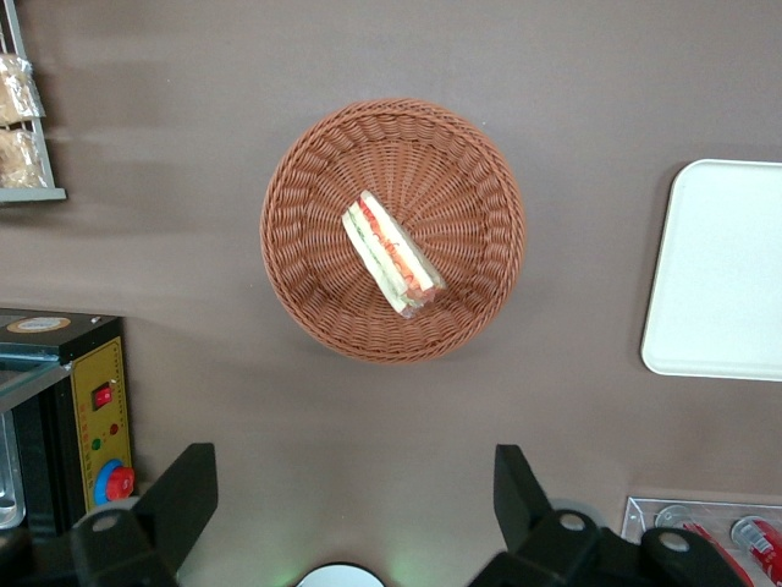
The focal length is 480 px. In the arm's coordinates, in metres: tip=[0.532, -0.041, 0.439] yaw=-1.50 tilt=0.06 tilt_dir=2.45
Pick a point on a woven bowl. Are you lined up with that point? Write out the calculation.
Woven bowl: pixel (441, 177)
Spot straight below the gripper: (393, 286)
Error right in the picture ~ 0.053 m
Error up in the picture ~ 0.109 m
Picture right, in the arm's axes = (cos(yaw), sin(yaw)) = (cos(-1.50), sin(-1.50)) = (0.071, -0.997)
Picture up, in the arm's axes = (-sin(yaw), cos(yaw)) = (0.997, 0.071)
Move = error right * picture right + error up * picture up = 0.053 * (0.071, -0.997) + 0.109 * (0.997, 0.071) = (0.112, -0.045) m
New position = tip + move = (0.532, -0.041) + (0.112, -0.045) = (0.644, -0.086) m
Distance to move = sqrt(0.112**2 + (-0.045)**2) = 0.121 m
Lined up (within 0.02 m)? 0.121 >= 0.02, so no
